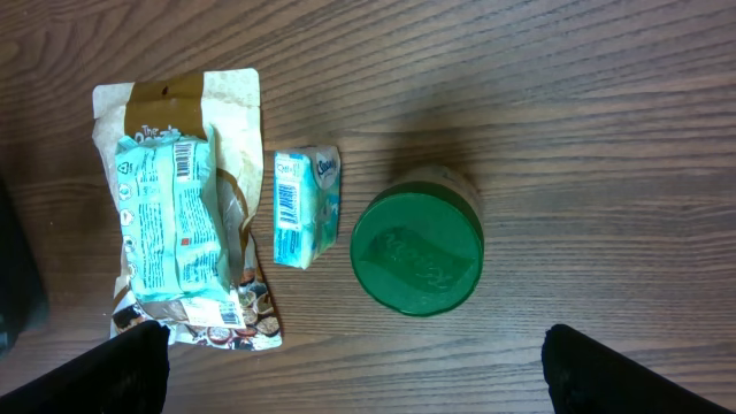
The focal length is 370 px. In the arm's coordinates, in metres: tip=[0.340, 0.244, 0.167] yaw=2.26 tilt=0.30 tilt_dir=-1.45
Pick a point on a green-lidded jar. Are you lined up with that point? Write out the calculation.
Green-lidded jar: pixel (418, 231)
Where the gripper would land: (412, 230)
Offset right in the picture: about 0.003 m
Offset up in the picture: about 0.000 m
Picture right, in the arm's axes = (cos(yaw), sin(yaw)) = (cos(2.26), sin(2.26)) = (-0.636, 0.772)
Picture up, in the arm's axes = (-sin(yaw), cos(yaw)) = (-0.772, -0.636)
Move = offset right * picture right + offset up * picture up = 0.003 * (-0.636, 0.772) + 0.000 * (-0.772, -0.636) = (-0.002, 0.002) m
Target = tip + move = (0.340, 0.244) + (-0.002, 0.002) = (0.338, 0.246) m
Length of the move = sqrt((-0.002)^2 + 0.002^2) = 0.003 m
Lined up (within 0.02 m)? 0.003 < 0.02, so yes
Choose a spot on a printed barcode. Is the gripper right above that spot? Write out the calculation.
Printed barcode: pixel (182, 147)
Where the gripper would land: (412, 230)
Offset right in the picture: about -0.172 m
Offset up in the picture: about 0.027 m
Picture right, in the arm's axes = (cos(yaw), sin(yaw)) = (cos(2.26), sin(2.26)) = (-0.636, 0.772)
Picture up, in the arm's axes = (-sin(yaw), cos(yaw)) = (-0.772, -0.636)
Move = offset right * picture right + offset up * picture up = -0.172 * (-0.636, 0.772) + 0.027 * (-0.772, -0.636) = (0.089, -0.150) m
Target = tip + move = (0.340, 0.244) + (0.089, -0.150) = (0.429, 0.094) m
Length of the move = sqrt(0.089^2 + (-0.150)^2) = 0.174 m
Lined up (within 0.02 m)? 0.174 >= 0.02, so no
